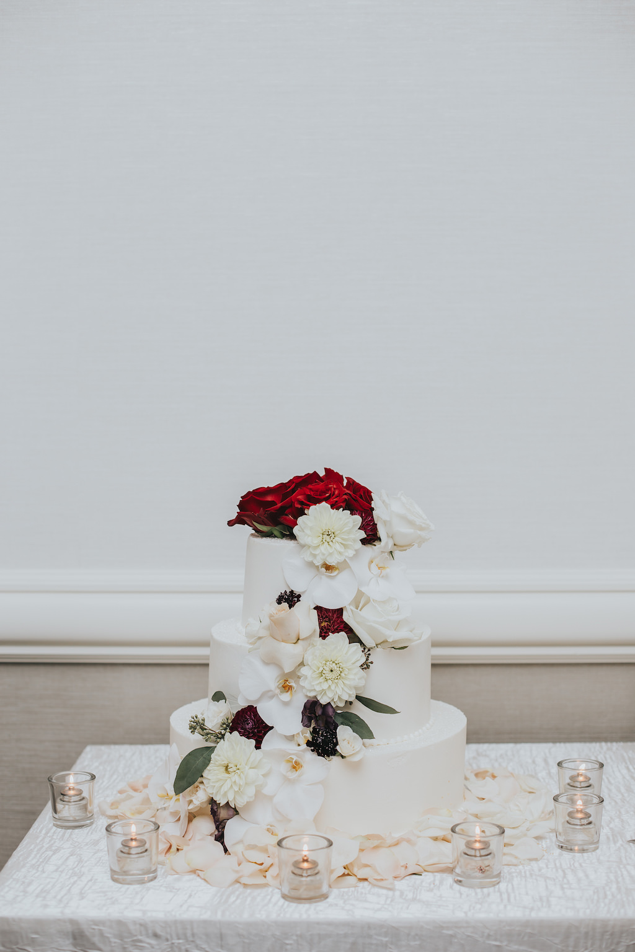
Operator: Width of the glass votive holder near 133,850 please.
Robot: 1.9 inches.
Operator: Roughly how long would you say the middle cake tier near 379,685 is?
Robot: 9.2 inches.
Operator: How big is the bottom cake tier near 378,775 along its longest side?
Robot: 11.3 inches.
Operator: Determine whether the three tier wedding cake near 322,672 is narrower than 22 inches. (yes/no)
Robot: Yes.
